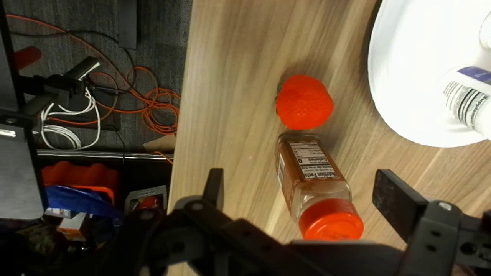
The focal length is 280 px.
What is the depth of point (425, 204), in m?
0.120
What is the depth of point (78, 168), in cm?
133.6
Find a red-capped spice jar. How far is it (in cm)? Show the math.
Pixel: (316, 189)
Endpoints: (285, 199), (344, 178)
Size in the image = sqrt((344 - 285)^2 + (199 - 178)^2) = 63 px
True size ≈ 5.1 cm
Depth = focal length * true size / size in the image = 280 * 5.1 / 63 = 22.7 cm
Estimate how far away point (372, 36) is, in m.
0.218
